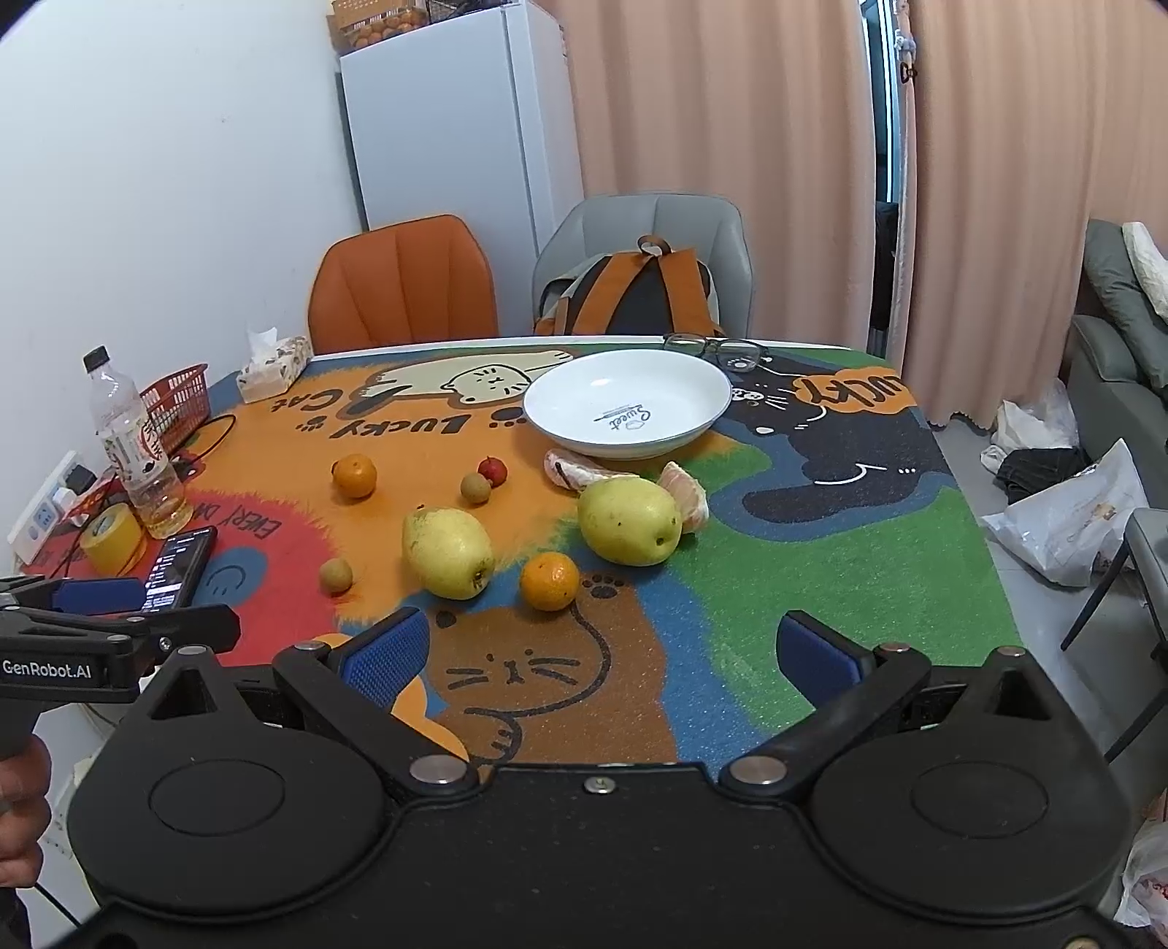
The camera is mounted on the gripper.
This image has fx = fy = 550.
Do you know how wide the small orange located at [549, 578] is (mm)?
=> ~39 mm
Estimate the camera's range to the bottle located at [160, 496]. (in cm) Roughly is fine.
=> ~45 cm
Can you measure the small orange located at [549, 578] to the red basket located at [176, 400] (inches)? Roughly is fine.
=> ~29 in
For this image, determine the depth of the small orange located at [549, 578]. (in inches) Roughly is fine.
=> ~14 in
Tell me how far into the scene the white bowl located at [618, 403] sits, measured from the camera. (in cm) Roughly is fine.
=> ~58 cm
